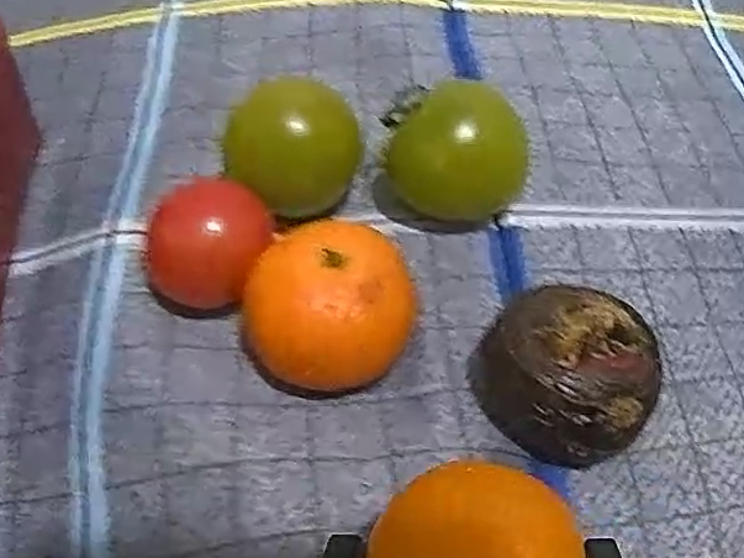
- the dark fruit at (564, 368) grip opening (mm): 38
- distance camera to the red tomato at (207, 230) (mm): 159
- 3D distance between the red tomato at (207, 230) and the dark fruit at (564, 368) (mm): 83
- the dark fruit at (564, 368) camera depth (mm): 151
